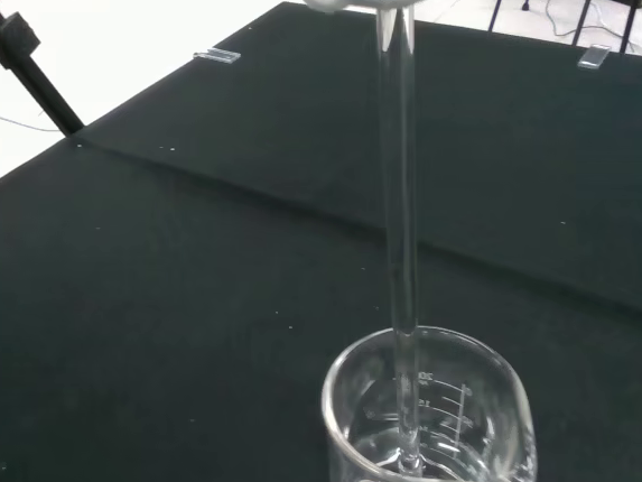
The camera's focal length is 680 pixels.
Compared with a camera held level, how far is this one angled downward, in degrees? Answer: approx. 39 degrees
